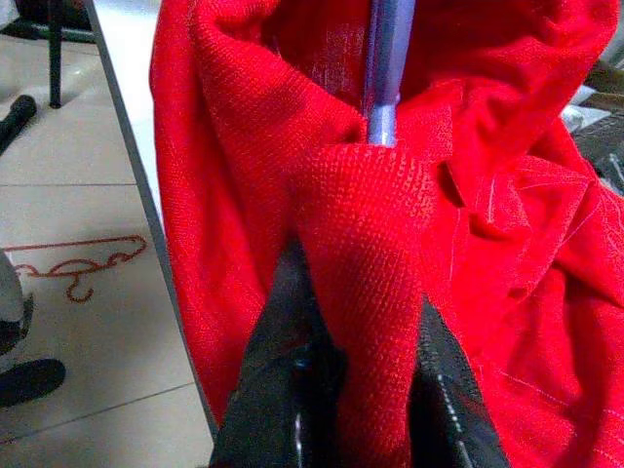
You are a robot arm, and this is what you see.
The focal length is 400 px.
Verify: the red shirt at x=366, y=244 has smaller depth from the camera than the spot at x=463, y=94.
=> Yes.
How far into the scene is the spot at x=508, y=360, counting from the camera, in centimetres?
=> Depth: 16.6 centimetres.
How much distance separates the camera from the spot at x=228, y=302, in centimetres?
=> Its depth is about 10.8 centimetres.
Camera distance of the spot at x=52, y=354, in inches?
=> The spot at x=52, y=354 sits about 31.3 inches away.
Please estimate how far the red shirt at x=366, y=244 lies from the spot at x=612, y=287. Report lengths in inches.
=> Looks like 7.0 inches.
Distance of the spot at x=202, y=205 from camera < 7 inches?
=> Yes.
